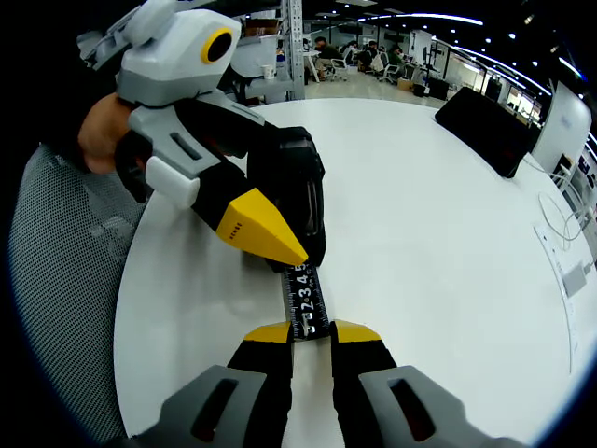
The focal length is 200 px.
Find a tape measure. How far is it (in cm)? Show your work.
Location: (301, 288)
Edge pixels: (287, 306), (322, 297)
Span in the image = √((322 - 287)² + (306 - 297)²) = 36 px
Real span ≈ 2.2 cm
Depth = focal length × real span / span in the image = 200 × 2.2 / 36 = 12.2 cm
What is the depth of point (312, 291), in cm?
12.3
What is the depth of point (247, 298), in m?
0.13
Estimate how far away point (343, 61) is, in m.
3.06
